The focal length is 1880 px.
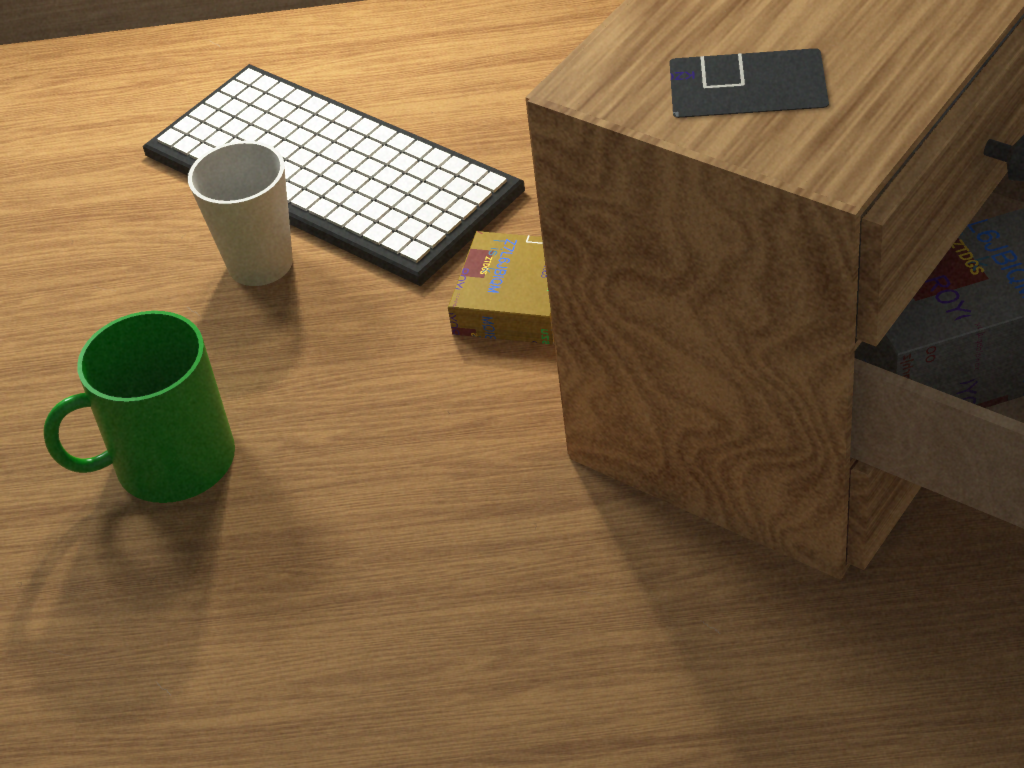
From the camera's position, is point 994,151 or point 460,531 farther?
point 460,531

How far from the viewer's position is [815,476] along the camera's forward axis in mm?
1137

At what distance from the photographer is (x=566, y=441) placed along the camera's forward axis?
1280mm

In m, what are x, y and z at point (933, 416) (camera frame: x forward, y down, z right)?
(1.056, 0.018, 0.237)

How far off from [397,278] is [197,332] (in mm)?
215

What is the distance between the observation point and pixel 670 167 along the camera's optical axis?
3.388 ft

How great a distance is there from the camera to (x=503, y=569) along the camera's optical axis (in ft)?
4.020

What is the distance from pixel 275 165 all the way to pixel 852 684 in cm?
58.5

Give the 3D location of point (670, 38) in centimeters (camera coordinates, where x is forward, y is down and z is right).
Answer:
(109.6, -20.1, 9.2)

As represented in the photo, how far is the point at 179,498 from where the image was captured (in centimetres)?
129.4

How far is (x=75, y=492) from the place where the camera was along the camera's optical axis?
4.301 ft

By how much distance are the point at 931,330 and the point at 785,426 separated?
0.340 feet

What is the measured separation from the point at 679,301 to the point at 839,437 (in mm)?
123

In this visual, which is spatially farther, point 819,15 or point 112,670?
point 112,670

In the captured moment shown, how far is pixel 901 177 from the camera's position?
1002mm

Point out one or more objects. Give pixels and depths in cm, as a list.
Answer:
- keyboard [348, 172]: 149.9 cm
- card [748, 83]: 105.7 cm

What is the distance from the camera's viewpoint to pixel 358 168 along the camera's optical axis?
1501 millimetres

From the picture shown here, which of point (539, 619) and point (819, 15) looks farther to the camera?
point (539, 619)
